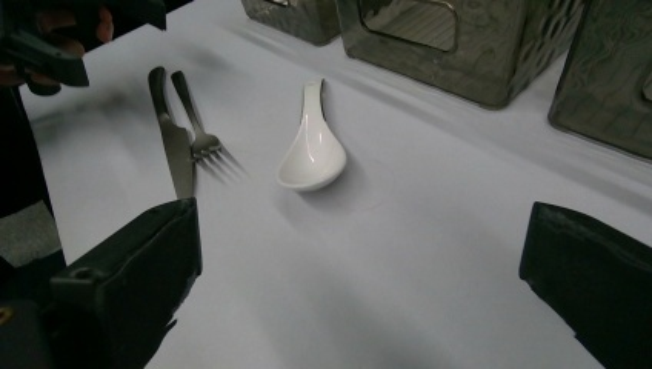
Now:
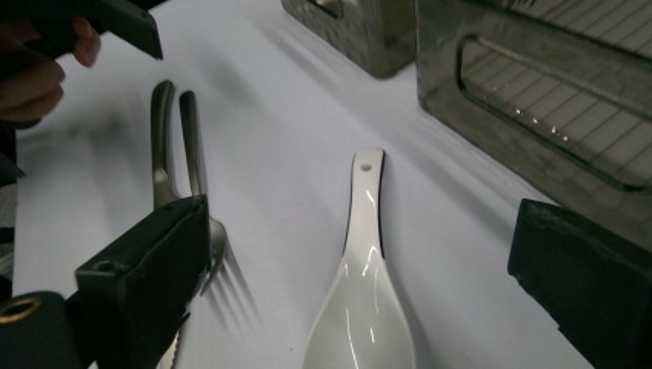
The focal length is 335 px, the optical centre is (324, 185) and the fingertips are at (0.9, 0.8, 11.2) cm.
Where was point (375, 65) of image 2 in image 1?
[315, 36]
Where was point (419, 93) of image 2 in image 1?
[344, 47]
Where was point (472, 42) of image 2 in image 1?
out of view
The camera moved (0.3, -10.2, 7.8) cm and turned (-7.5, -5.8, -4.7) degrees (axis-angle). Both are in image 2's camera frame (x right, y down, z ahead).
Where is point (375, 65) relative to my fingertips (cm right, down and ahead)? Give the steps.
Match in image 1: (315, 36)
Lens distortion: small
With the camera's turn undone = (315, 36) rotated by (7.5, 5.8, 4.7) degrees = (365, -20)
Disparity in y = -20 - 65 = -85 px
Pixels from centre = -20 - 185 = -205 px
Depth = (focal length * move down - pixels from centre * move ahead) / disparity = (335 * (-10.2) - (-205) * 7.8) / (-85) = (-3417 - (-1599)) / (-85) = -1818 / (-85) = 21.4 cm
Right of the camera = (x - centre x) * depth / focal length = (375 - 324) * 21.4 / 335 = 3.3 cm
Down from the camera = (y - centre y) * depth / focal length = (65 - 185) * 21.4 / 335 = -7.7 cm
Offset = (right, down, depth) - fingertips = (3.3, -7.7, 21.4) - (0.9, 0.8, 11.2) = (2.4, -8.5, 10.2) cm
Is that point where the fingertips would close? no
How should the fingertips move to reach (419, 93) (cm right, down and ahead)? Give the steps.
Match in image 1: (344, 47)
Lens distortion: small
With the camera's turn undone = (344, 47) rotated by (7.5, 5.8, 4.7) degrees = (395, -6)
Disparity in y = -6 - 93 = -99 px
Pixels from centre = -6 - 185 = -191 px
Depth = (focal length * move down - pixels from centre * move ahead) / disparity = (335 * (-10.2) - (-191) * 7.8) / (-99) = (-3417 - (-1489.8)) / (-99) = -1927.2 / (-99) = 19.5 cm
Right of the camera = (x - centre x) * depth / focal length = (419 - 324) * 19.5 / 335 = 5.5 cm
Down from the camera = (y - centre y) * depth / focal length = (93 - 185) * 19.5 / 335 = -5.4 cm
Offset = (right, down, depth) - fingertips = (5.5, -5.4, 19.5) - (0.9, 0.8, 11.2) = (4.6, -6.2, 8.3) cm
Is that point where the fingertips would close? no
